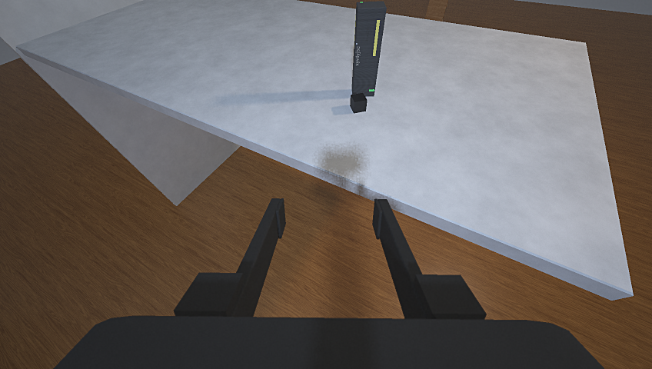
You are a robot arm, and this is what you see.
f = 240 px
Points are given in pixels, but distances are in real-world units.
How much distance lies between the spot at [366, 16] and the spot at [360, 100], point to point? about 130 millimetres
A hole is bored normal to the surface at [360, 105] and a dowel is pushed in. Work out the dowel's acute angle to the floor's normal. about 89°
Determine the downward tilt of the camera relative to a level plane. about 53°
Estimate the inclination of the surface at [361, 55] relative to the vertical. about 0°
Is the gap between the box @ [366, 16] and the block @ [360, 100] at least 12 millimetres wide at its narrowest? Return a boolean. true
